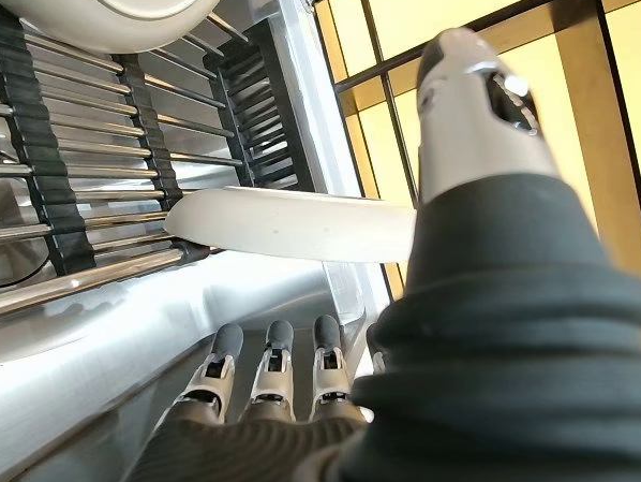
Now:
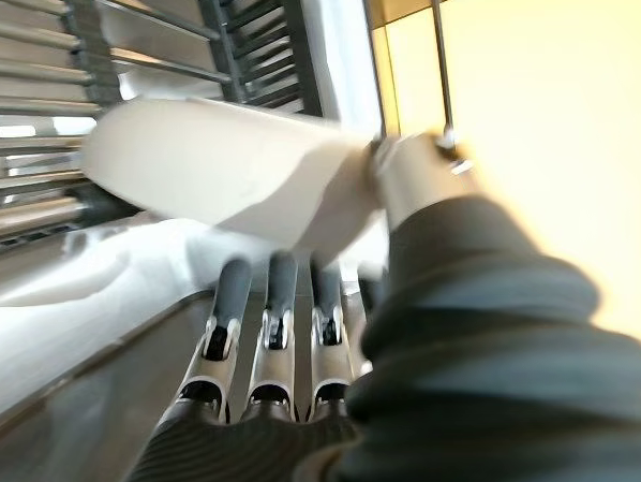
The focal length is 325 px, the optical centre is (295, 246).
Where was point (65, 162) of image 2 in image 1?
[143, 231]
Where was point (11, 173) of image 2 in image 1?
[114, 240]
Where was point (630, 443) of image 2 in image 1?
on the gripper
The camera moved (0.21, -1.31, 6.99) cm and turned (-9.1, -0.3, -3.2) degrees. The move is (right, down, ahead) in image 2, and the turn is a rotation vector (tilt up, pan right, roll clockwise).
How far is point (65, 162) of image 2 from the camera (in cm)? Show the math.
Match in image 1: (143, 231)
Lens distortion: small
Corrected for the turn = (143, 231) rotated by (9.1, 0.3, 3.2) degrees = (144, 170)
Disparity in x = 144 - 65 = 79 px
Pixels from centre = 144 - 295 = -151 px
Depth = (focal length * move right - pixels from centre * move ahead) / disparity = (325 * 0.21 - (-151) * 6.99) / 79 = (68.25 - (-1055.49)) / 79 = 1123.74 / 79 = 14.2 cm
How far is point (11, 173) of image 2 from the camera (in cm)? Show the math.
Match in image 1: (114, 240)
Lens distortion: small
Corrected for the turn = (114, 240) rotated by (9.1, 0.3, 3.2) degrees = (115, 178)
Disparity in x = 115 - 11 = 104 px
Pixels from centre = 115 - 295 = -180 px
Depth = (focal length * move right - pixels from centre * move ahead) / disparity = (325 * 0.21 - (-180) * 6.99) / 104 = (68.25 - (-1258.2)) / 104 = 1326.45 / 104 = 12.8 cm
